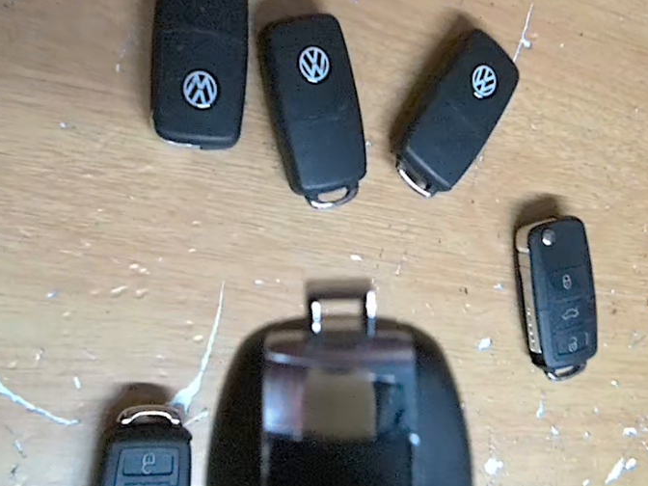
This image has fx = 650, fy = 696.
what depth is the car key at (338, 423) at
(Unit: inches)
3.0
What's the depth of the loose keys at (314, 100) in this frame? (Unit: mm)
244
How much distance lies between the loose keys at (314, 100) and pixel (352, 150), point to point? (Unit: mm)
24
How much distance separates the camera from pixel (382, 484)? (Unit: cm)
7.7
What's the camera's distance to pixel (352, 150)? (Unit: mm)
251
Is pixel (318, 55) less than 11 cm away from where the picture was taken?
no
